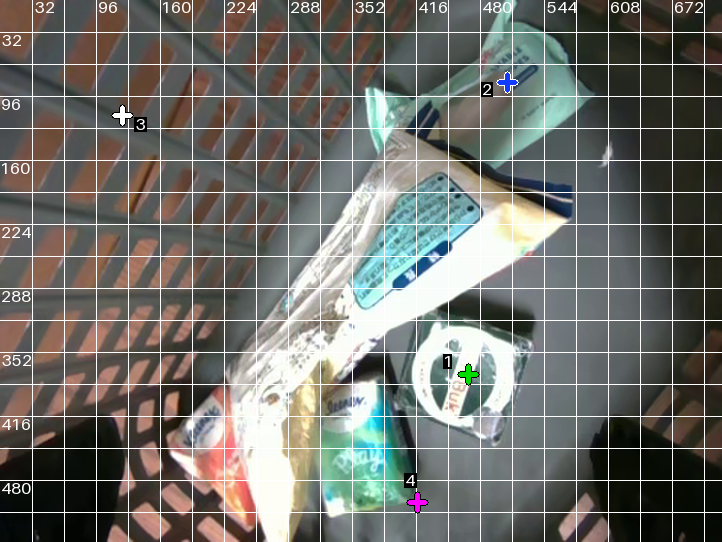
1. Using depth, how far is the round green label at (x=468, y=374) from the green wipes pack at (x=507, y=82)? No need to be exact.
167 millimetres.
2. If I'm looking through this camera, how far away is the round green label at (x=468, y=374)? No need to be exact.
276 millimetres.
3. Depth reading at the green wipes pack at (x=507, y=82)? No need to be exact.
280 millimetres.
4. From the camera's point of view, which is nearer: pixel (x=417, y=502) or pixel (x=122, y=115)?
Pixel (x=122, y=115).
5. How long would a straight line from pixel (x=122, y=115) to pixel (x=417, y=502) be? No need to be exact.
269 millimetres.
